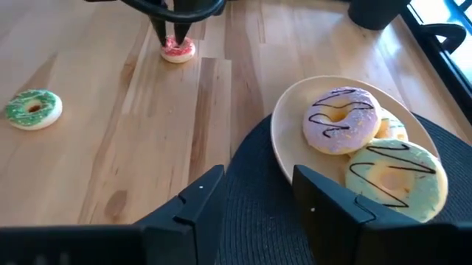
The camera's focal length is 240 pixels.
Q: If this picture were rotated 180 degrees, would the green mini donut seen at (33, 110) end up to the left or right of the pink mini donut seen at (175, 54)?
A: right
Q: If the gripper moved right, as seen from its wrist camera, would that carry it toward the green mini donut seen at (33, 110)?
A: no
